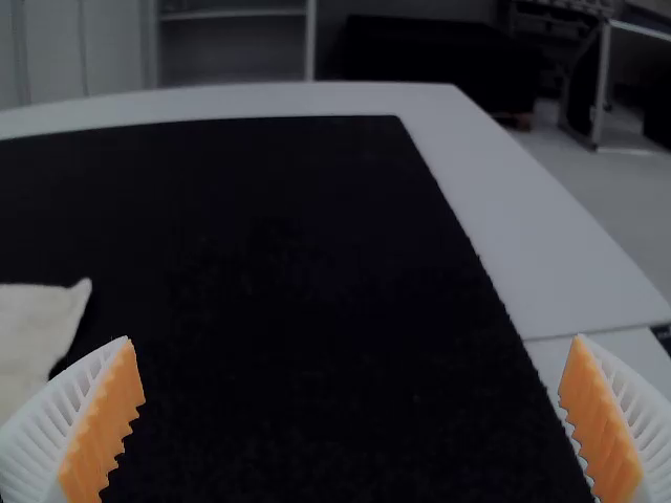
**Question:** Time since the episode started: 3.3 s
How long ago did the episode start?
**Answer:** 3.3 seconds ago

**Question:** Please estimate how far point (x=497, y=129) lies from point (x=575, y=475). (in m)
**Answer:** Estimated: 0.681 m.

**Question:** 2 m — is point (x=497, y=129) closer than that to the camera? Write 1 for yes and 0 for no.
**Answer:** 1

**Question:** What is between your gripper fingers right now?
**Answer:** Nothing, they are open and empty.

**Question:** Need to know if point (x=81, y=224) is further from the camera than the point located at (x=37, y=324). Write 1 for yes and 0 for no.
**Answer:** 1

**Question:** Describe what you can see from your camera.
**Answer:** A table with a large black surface and a pale border fills most of the view, with a piece of off-white fabric at the left. Two ribbed white and orange gripper fingers show at the lower corners. Behind the table are pale cabinets or shelves, a dark bulky shape and some metal-framed furniture.

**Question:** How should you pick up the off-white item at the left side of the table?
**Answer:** Pinch a raised edge or corner gently between your fingers and lift slowly, since it looks like soft fabric.

